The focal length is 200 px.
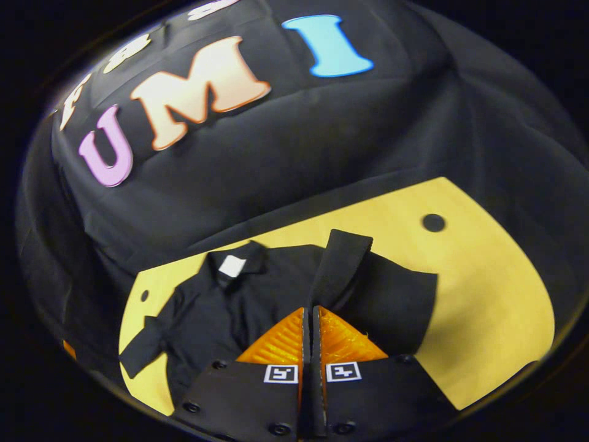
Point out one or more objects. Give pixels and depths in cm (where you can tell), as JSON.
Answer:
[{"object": "yellow table", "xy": [487, 294]}, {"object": "black garment", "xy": [223, 307], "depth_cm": 33.3}]

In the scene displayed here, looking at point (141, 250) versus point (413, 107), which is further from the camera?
point (141, 250)

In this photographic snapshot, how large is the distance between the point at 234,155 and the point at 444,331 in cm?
61.3

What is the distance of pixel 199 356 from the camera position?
9.92 inches

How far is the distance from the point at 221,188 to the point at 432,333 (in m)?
0.616

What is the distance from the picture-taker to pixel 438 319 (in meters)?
0.191

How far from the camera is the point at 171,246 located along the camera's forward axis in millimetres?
674

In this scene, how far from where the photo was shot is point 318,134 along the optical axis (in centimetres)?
48.9

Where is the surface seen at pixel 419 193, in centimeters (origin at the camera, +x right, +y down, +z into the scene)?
(29.8, -8.3, 41.5)

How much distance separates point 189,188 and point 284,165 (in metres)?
0.294

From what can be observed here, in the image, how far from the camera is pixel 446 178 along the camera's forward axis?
60.4 centimetres

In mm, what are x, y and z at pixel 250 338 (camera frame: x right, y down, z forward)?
(-74, 212, 269)

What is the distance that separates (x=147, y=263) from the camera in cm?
71.3

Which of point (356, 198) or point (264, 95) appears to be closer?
point (264, 95)

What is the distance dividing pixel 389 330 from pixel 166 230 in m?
0.736

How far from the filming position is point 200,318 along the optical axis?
32.7 centimetres

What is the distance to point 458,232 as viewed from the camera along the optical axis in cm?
28.9

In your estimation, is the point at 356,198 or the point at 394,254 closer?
the point at 394,254
